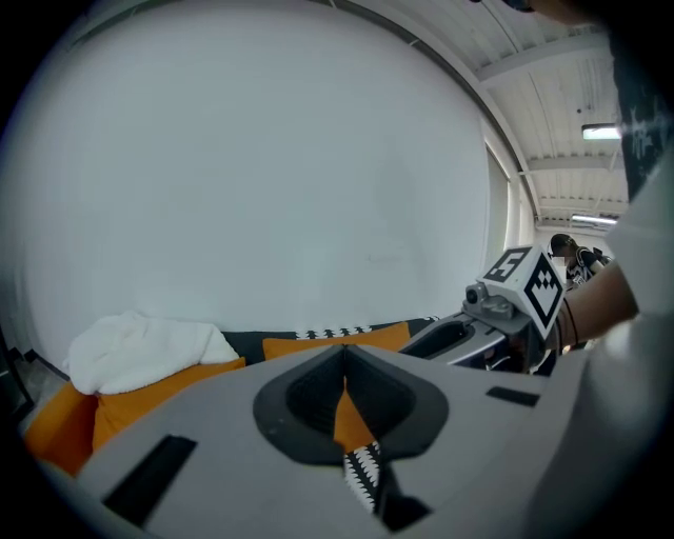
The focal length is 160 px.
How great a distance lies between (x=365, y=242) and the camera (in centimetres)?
60.7

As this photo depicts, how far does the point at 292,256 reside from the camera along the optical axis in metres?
0.515

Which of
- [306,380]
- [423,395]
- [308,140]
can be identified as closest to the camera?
[423,395]

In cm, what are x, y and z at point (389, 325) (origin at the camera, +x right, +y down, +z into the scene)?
(23.1, 26.3, 68.8)

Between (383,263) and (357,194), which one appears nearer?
(357,194)

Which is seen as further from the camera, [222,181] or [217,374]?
[222,181]

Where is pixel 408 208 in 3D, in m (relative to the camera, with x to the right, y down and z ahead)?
(0.313, -0.271, 0.660)

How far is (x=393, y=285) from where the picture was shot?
68.5 centimetres

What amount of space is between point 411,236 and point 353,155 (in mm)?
428

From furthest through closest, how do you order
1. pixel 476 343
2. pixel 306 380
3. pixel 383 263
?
1. pixel 383 263
2. pixel 476 343
3. pixel 306 380

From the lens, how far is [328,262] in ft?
1.846

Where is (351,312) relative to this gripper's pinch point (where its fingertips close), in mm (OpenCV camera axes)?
(42, 121, 513)

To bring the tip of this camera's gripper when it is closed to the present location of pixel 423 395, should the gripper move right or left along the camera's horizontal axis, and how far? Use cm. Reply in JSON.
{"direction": "right", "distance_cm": 2.3}

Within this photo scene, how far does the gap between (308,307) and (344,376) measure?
18.70 inches

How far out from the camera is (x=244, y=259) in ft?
1.514

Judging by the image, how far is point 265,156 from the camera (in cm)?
43.3

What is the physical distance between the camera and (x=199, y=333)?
35.9 cm

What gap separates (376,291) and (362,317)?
0.125 meters

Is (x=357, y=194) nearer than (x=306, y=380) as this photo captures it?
No

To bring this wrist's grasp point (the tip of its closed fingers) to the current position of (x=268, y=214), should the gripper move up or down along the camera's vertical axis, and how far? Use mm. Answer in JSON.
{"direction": "up", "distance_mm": 228}

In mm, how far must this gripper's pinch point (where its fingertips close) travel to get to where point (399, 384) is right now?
56

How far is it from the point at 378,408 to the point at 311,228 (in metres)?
0.516

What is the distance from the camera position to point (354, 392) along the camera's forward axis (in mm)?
92

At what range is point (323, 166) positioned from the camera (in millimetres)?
506

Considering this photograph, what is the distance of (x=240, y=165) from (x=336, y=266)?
47.7 centimetres

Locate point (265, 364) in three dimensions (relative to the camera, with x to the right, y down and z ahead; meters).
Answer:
(-0.039, 0.052, 0.074)

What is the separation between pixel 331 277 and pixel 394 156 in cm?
60.0
